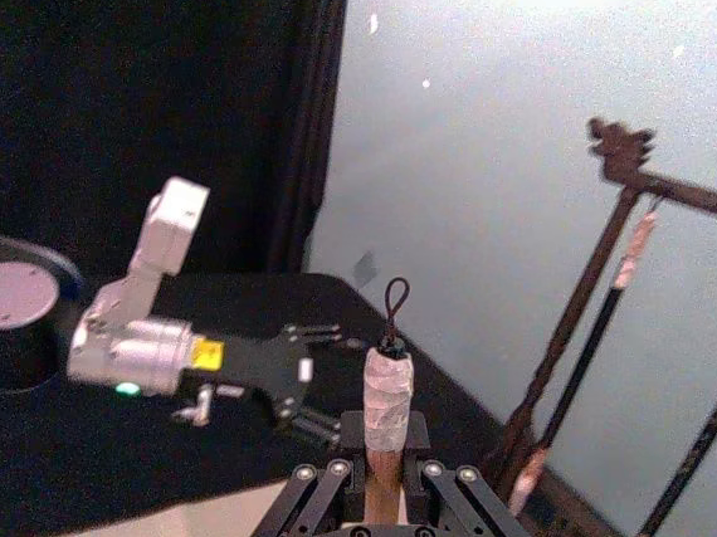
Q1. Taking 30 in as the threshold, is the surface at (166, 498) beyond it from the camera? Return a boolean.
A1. False

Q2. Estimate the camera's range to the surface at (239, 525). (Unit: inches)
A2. 16.0 in

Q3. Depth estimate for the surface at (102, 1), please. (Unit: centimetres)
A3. 75.6 cm

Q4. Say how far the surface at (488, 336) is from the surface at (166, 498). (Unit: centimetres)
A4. 41.5 cm

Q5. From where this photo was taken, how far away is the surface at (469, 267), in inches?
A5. 26.3 in

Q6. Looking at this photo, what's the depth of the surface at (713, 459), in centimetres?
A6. 42.5 cm

